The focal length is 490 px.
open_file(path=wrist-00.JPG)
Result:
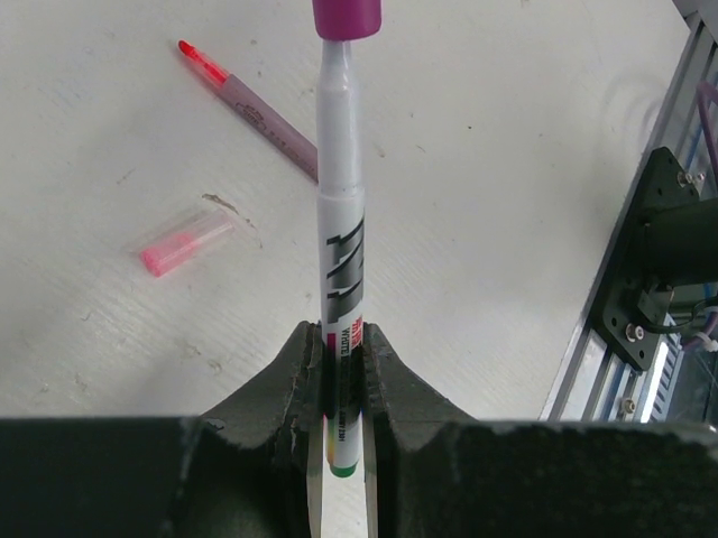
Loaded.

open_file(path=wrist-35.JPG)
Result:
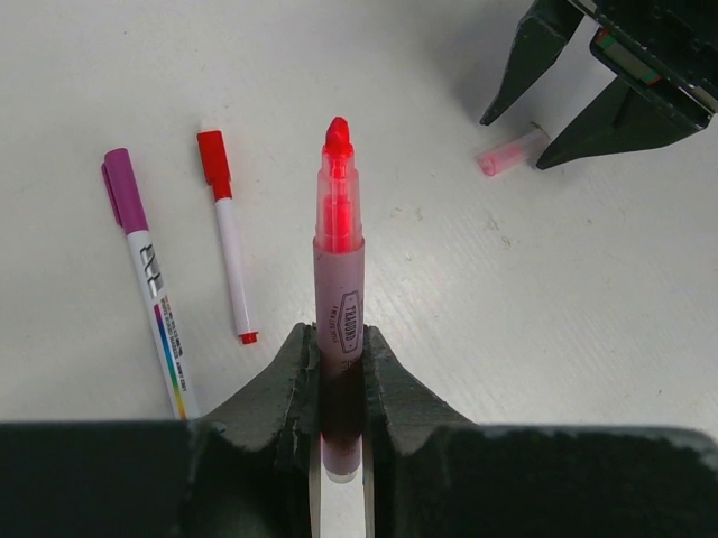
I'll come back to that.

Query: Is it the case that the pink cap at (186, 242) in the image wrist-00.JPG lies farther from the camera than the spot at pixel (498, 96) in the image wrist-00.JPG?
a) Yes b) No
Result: b) No
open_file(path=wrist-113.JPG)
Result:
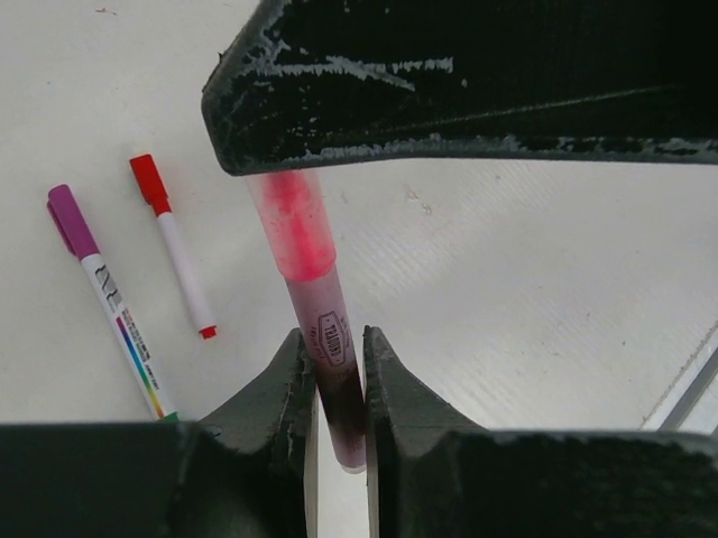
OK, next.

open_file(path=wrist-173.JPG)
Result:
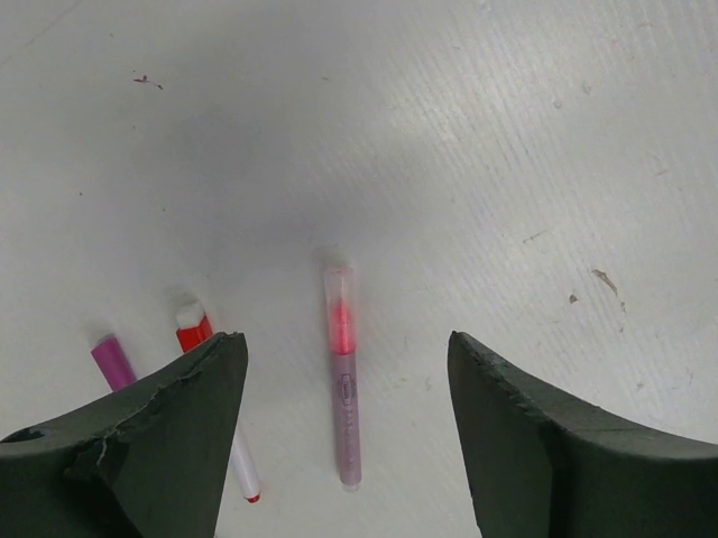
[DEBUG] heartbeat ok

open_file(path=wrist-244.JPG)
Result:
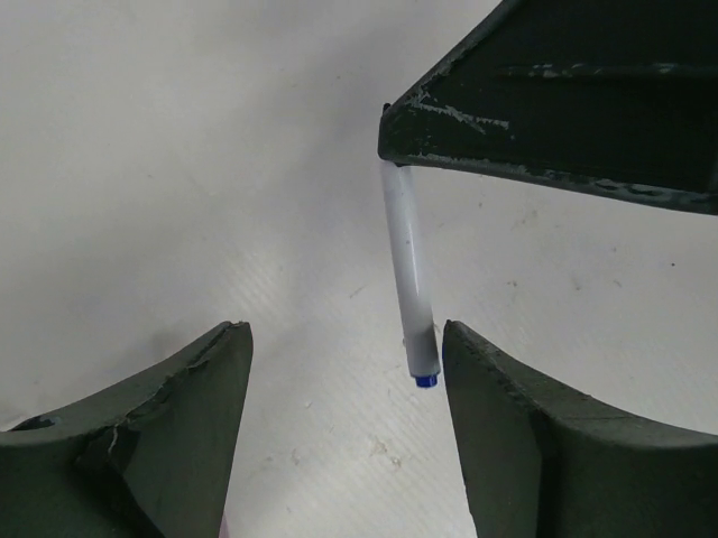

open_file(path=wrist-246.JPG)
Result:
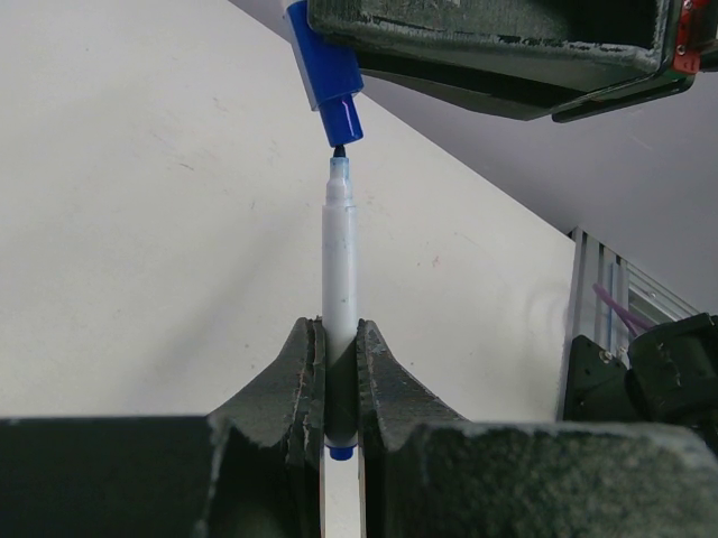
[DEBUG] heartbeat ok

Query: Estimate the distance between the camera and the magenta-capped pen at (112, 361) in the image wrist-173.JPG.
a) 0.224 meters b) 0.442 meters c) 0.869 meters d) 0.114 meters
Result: a) 0.224 meters
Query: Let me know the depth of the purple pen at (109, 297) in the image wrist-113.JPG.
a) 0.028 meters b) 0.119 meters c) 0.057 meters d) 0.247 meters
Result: d) 0.247 meters
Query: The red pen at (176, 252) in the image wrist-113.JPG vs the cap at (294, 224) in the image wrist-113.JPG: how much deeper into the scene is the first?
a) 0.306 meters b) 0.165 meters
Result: b) 0.165 meters
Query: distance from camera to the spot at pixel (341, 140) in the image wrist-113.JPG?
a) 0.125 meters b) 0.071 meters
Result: b) 0.071 meters
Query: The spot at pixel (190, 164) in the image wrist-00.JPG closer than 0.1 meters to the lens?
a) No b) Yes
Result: a) No
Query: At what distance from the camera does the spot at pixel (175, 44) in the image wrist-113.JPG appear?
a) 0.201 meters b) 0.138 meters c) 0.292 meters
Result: c) 0.292 meters
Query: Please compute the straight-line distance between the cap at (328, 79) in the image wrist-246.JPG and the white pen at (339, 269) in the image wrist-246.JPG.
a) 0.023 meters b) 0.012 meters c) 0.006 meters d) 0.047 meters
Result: d) 0.047 meters
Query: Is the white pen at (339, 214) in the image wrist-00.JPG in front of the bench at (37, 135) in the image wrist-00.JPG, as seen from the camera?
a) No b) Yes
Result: b) Yes
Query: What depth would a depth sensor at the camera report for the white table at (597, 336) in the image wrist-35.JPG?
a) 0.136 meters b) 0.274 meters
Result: b) 0.274 meters
